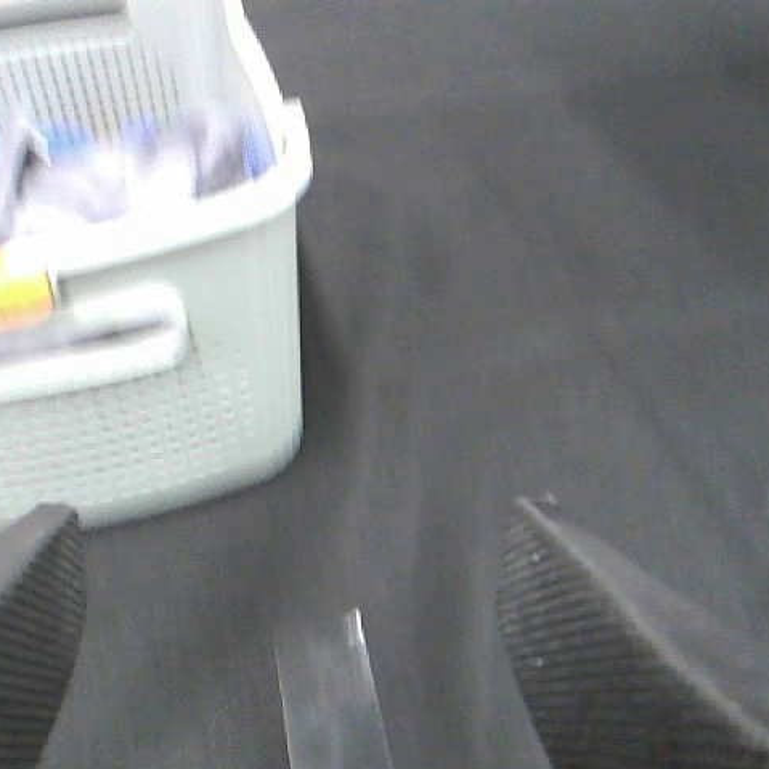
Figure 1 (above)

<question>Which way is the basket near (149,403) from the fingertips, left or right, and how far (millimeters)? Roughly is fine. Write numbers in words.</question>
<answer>left: sixty-four millimetres</answer>
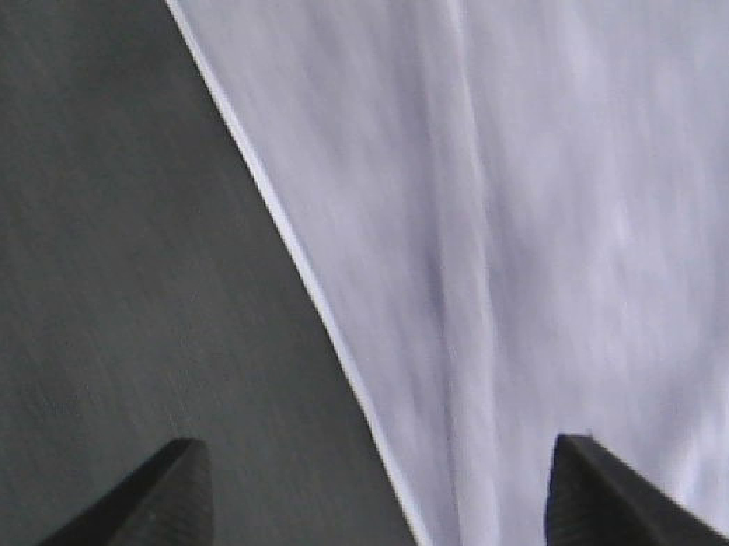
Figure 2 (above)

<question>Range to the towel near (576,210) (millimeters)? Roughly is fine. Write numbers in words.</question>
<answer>three hundred millimetres</answer>
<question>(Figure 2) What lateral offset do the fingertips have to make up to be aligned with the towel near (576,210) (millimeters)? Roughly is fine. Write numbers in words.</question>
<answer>right: eighty-nine millimetres</answer>
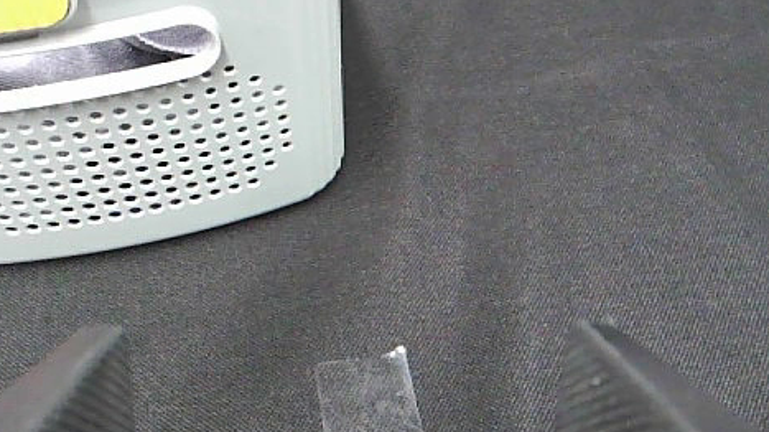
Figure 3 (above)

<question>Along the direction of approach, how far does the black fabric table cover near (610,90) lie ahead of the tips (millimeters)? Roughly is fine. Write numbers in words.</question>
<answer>three hundred eighty-one millimetres</answer>
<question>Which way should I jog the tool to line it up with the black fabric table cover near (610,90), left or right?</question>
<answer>right</answer>
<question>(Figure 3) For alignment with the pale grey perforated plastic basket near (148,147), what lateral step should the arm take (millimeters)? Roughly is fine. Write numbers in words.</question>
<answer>left: eighty-six millimetres</answer>
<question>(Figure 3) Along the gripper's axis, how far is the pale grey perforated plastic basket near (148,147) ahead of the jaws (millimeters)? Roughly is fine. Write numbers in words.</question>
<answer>two hundred fifty-six millimetres</answer>
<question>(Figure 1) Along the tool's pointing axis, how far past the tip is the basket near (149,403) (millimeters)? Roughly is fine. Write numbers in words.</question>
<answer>two hundred forty-nine millimetres</answer>
